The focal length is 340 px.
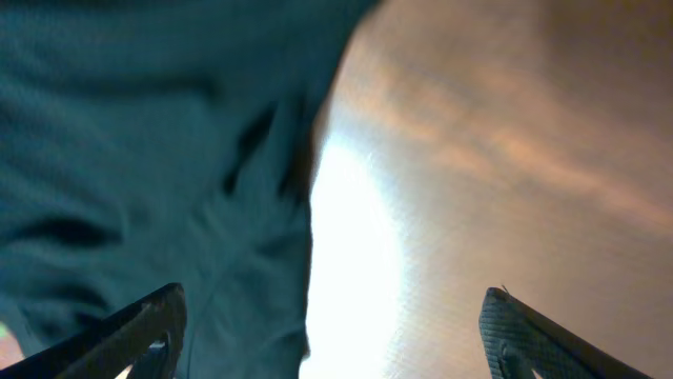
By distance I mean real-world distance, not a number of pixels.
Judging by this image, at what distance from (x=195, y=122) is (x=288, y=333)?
0.154 metres

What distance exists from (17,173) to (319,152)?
23.0cm

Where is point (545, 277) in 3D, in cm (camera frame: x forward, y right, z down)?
(18.7, 11.7, 4.9)

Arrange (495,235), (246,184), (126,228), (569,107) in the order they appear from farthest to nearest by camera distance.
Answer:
(126,228), (246,184), (495,235), (569,107)

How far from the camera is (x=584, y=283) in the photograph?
18.3cm

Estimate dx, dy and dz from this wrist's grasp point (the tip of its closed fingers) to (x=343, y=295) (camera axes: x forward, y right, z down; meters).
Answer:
(0.125, 0.007, 0.034)

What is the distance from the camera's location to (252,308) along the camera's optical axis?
0.239 metres

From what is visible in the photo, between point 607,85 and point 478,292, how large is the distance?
0.123 m

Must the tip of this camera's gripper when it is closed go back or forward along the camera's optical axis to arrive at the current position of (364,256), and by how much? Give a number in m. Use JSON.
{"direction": "forward", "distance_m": 0.113}

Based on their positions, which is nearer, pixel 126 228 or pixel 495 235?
pixel 495 235

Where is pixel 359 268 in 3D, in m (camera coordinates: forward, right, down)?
(0.211, 0.016, 0.050)

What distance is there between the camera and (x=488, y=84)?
165 mm

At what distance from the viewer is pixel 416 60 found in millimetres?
169

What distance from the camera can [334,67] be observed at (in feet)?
0.587

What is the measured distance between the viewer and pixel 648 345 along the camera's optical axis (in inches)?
7.27

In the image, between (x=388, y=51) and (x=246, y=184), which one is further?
(x=246, y=184)

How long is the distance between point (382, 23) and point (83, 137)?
20.7 centimetres

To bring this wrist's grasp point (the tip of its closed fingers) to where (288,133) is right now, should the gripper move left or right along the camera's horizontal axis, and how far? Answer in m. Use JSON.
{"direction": "left", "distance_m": 0.025}

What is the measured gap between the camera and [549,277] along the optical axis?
18.6 centimetres

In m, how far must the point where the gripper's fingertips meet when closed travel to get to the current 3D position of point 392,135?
0.113

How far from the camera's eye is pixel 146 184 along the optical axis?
0.228m

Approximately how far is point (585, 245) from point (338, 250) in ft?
0.438

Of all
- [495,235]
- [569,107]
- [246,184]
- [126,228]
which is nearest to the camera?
[569,107]

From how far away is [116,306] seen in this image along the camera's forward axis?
10.56 inches

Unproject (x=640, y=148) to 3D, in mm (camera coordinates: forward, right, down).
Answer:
(158, 144, -18)

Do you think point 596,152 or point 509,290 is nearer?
point 596,152

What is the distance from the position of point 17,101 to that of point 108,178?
0.266 feet
